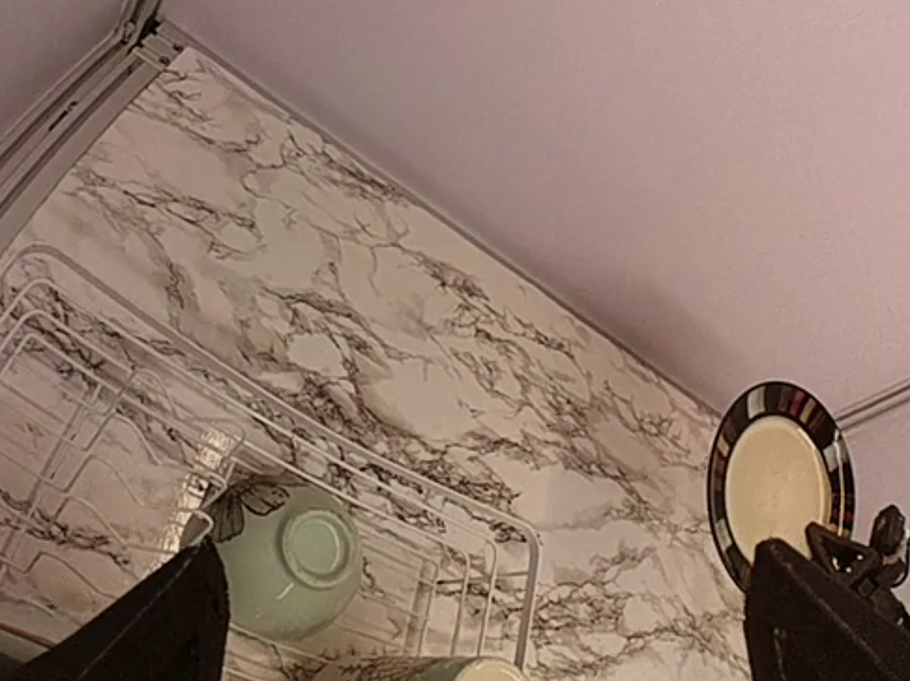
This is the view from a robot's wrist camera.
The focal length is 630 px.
### Would turning the camera left swing it away from or toward the small pale green bowl @ (x=285, y=537)?
(1) toward
(2) away from
1

### Which way should the small pale green bowl @ (x=285, y=537) slide to reach the farther side edge of the photo, right or left?
(1) right
(2) left
1

### Would panning the wrist camera slightly right bring the rack @ (x=44, y=470) nearer the image centre?
(1) yes
(2) no
2

